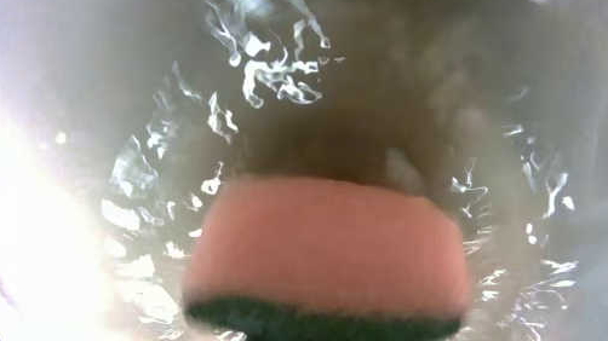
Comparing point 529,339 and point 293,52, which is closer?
point 293,52

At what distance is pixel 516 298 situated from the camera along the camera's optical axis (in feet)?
0.327

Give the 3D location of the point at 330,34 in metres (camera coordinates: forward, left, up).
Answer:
(0.072, -0.005, 0.025)

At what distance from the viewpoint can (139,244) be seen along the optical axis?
0.101 meters

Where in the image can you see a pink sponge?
[333, 261]

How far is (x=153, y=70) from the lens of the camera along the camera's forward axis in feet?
0.258

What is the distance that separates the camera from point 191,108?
8.2 centimetres

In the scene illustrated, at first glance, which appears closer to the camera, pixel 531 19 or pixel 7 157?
pixel 531 19

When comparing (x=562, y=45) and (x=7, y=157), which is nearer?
(x=562, y=45)

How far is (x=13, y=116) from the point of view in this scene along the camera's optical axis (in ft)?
0.284

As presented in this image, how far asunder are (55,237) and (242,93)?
0.064 meters

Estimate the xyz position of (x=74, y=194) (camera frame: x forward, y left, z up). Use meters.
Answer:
(0.096, 0.054, -0.006)

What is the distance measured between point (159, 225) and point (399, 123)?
0.062m

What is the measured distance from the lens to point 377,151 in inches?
3.25

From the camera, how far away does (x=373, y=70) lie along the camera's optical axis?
2.92 inches

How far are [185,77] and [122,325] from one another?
79 millimetres

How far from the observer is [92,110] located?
0.085 metres

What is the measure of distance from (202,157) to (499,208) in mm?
68
